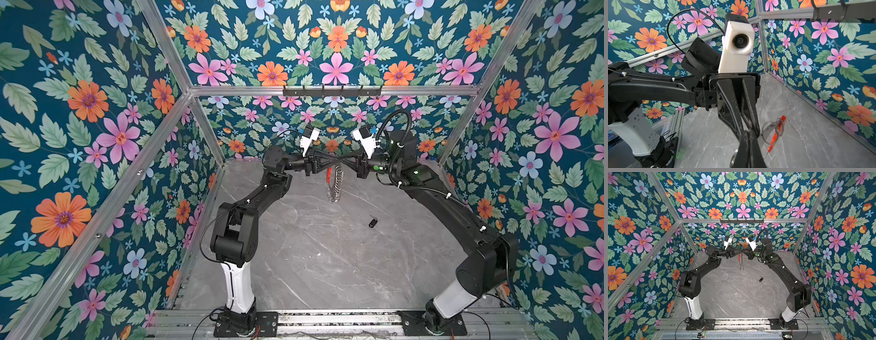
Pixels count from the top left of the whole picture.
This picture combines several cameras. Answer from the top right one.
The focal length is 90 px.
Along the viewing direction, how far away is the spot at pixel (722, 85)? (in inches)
5.4 inches
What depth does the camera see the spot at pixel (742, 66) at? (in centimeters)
17.1 centimeters
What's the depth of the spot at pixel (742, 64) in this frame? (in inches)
6.6 inches
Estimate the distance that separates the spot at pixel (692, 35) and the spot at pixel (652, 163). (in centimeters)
59.1 centimeters
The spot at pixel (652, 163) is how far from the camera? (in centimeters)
38.8 centimeters
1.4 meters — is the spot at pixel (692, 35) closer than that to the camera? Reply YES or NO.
YES
